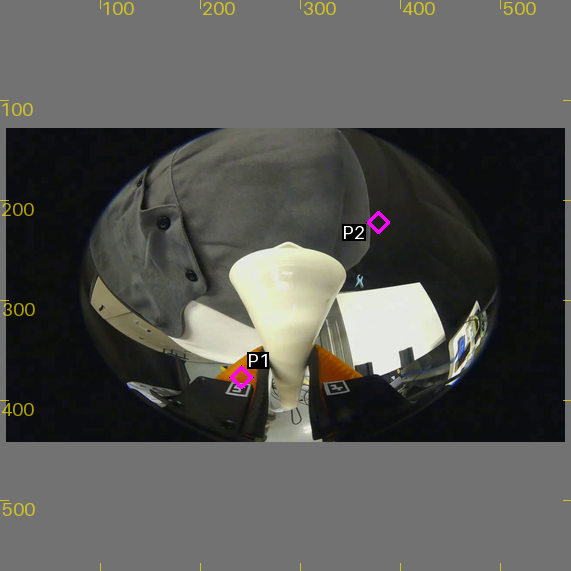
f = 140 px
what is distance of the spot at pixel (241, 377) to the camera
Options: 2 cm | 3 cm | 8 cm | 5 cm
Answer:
8 cm
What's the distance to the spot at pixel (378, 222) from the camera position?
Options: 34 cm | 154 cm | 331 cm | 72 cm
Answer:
72 cm
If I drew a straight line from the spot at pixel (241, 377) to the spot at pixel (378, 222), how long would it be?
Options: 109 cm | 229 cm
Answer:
109 cm
